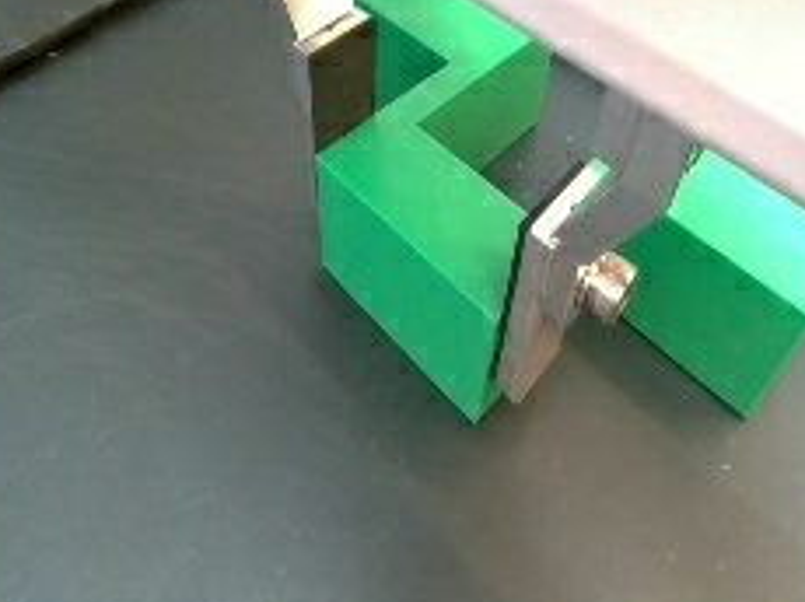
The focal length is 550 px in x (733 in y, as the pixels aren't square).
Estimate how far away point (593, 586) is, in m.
0.124
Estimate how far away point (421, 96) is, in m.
0.174
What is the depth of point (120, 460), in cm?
13.3
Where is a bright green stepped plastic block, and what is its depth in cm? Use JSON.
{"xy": [421, 243], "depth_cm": 14.1}
